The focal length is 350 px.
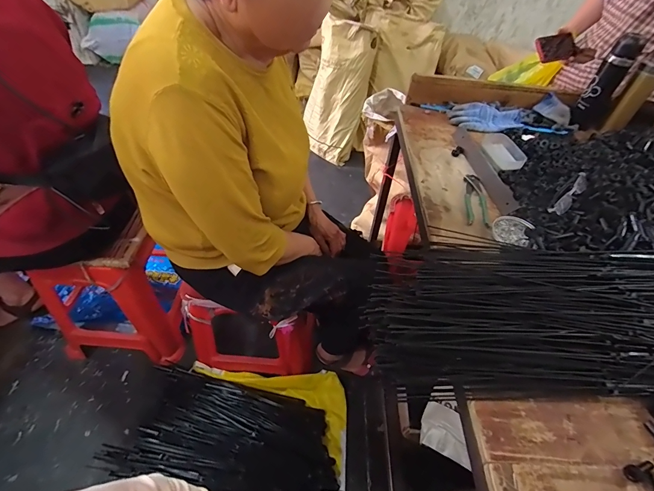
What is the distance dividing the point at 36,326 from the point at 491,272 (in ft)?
4.723

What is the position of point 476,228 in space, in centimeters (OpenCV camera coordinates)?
(29.3, -3.4, 67.8)

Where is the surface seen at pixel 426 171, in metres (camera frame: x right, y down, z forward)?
(0.230, -0.171, 0.796)

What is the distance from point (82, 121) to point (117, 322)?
764 mm

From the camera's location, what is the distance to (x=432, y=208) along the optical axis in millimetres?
714

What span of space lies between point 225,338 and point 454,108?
3.458 ft

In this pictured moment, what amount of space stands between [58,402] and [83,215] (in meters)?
0.691

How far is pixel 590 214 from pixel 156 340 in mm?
1233

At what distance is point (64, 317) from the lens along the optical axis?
43.54 inches

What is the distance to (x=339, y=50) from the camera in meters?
1.633

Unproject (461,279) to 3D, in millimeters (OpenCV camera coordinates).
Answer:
(210, 52, 536)

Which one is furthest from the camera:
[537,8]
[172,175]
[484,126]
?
[537,8]

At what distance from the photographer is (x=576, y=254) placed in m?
0.583

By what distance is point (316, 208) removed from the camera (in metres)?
0.887

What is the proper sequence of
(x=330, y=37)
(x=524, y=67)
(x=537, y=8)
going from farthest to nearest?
1. (x=537, y=8)
2. (x=330, y=37)
3. (x=524, y=67)

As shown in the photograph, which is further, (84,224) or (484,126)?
(484,126)

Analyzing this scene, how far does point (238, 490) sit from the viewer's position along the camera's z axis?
91.4cm

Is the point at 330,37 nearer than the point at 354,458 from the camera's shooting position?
No

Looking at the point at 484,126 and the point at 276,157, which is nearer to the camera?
the point at 276,157

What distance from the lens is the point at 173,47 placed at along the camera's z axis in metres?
0.433

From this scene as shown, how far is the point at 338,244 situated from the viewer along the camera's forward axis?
88.5 cm

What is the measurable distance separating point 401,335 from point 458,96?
77.1 centimetres

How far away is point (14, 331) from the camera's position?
1.163 m
